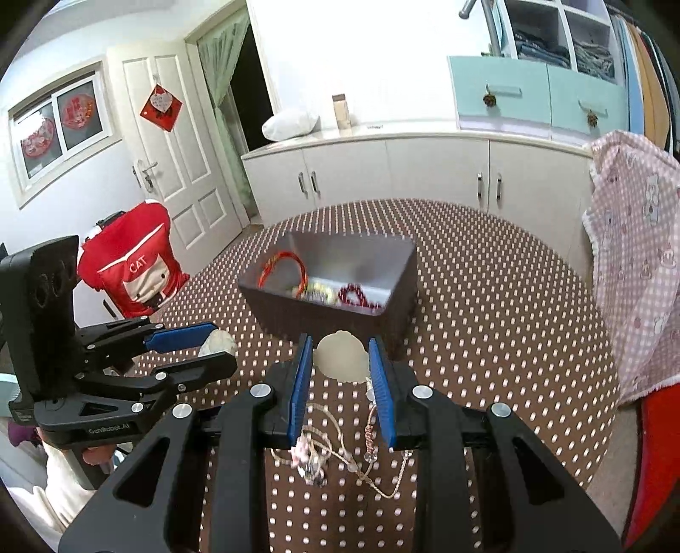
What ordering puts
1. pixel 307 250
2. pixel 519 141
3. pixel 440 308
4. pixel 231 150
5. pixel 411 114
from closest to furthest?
pixel 440 308, pixel 307 250, pixel 519 141, pixel 411 114, pixel 231 150

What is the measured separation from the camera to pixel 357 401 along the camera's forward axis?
184 mm

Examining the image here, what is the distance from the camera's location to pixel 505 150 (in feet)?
2.163

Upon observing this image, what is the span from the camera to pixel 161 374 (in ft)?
0.371

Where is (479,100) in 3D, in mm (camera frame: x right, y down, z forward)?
(488, -616, 662)

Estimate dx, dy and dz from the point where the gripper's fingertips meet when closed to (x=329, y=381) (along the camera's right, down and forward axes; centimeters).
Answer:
(-1.0, 4.8, 7.3)

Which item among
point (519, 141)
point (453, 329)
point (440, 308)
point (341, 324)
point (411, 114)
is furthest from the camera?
point (411, 114)

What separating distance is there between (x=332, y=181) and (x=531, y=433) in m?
1.107

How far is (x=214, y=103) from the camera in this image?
1704 millimetres

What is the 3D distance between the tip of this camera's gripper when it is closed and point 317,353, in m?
0.013

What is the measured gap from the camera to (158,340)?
6.06 inches

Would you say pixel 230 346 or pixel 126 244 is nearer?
pixel 230 346

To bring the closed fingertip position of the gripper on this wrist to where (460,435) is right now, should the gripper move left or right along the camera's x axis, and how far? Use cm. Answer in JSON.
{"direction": "right", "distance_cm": 3.2}

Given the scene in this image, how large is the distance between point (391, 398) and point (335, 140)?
103.0 centimetres

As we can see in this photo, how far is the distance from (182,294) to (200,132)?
78.87 inches

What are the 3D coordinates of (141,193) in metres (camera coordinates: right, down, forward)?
(-1.292, -0.549, 1.291)

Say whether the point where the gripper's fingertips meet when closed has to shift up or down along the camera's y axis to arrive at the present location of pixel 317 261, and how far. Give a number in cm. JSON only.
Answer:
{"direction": "up", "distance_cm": 5.4}

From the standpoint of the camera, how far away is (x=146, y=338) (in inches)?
5.97

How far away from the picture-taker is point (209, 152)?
183.4 cm

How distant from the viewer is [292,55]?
1.128 metres

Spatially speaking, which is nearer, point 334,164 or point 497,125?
point 497,125

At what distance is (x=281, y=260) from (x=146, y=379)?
190 mm

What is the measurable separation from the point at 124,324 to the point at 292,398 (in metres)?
0.177

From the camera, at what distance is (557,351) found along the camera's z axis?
0.162 m

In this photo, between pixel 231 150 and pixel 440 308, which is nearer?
pixel 440 308

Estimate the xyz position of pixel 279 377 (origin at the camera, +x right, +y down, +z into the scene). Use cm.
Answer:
(-2.1, 3.5, 8.7)

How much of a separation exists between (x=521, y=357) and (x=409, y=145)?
0.842 m
